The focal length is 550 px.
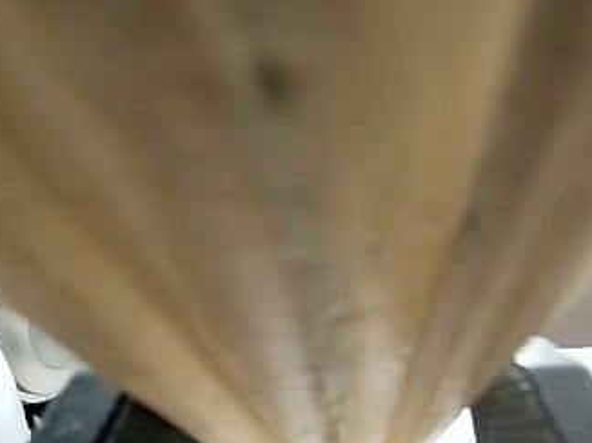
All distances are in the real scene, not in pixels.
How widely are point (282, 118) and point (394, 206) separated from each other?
1.2 cm

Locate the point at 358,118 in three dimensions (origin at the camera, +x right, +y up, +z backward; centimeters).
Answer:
(0.5, 0.8, -4.4)

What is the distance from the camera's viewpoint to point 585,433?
0.057m

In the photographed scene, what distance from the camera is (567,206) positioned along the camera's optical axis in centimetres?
4.8

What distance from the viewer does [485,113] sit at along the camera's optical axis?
44 millimetres

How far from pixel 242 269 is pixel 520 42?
0.099 ft

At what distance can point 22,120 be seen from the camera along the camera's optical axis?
4.7 centimetres

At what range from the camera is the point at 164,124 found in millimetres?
45

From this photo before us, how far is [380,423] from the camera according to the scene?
71 mm

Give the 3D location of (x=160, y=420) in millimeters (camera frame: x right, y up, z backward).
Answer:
(-18, -27, -74)

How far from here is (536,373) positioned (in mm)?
67

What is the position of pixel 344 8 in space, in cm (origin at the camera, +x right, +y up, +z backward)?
(0.3, 1.5, -4.1)

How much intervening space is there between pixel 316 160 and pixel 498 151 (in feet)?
0.049

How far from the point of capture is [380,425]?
71 mm

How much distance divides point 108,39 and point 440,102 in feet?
0.080

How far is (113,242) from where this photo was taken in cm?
5.3

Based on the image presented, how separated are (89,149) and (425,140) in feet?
0.088

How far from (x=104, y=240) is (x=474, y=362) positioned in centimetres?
4.2
